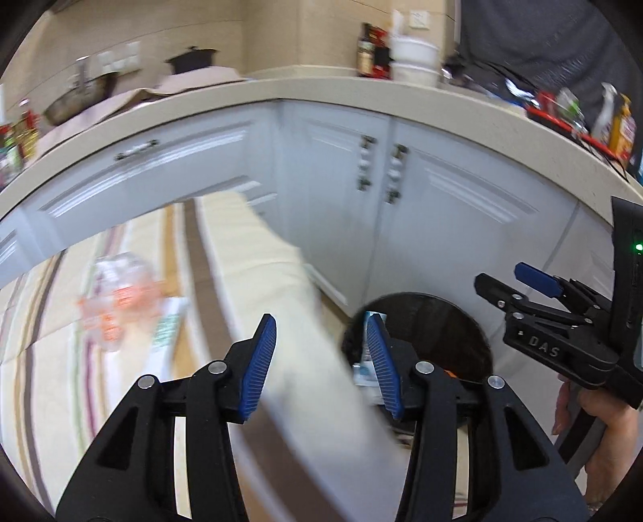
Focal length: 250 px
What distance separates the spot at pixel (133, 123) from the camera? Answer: 0.379 metres
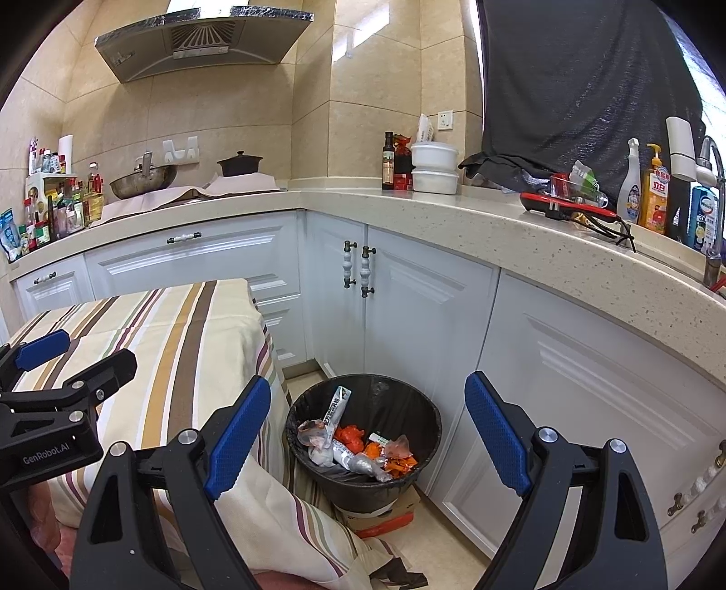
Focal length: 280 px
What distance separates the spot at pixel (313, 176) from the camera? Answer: 1.072 metres
